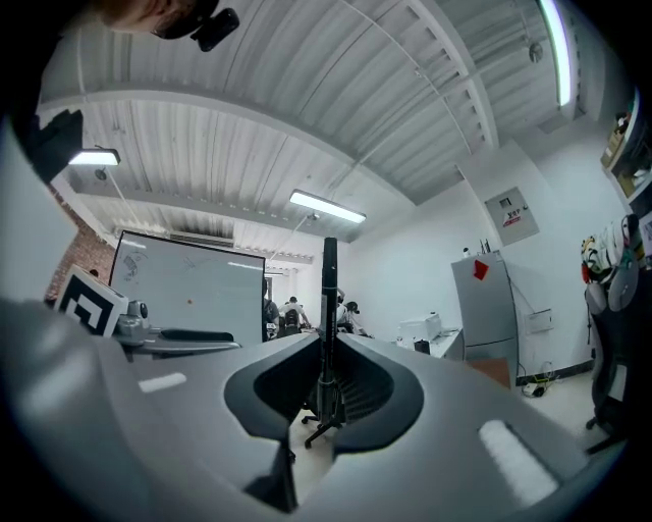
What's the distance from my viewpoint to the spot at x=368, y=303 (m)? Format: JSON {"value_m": 2.85}
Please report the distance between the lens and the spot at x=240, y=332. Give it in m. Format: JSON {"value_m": 0.98}
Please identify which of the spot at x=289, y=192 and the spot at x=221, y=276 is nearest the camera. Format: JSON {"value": "spot at x=221, y=276"}
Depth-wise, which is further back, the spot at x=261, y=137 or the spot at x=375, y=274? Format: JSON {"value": "spot at x=375, y=274"}
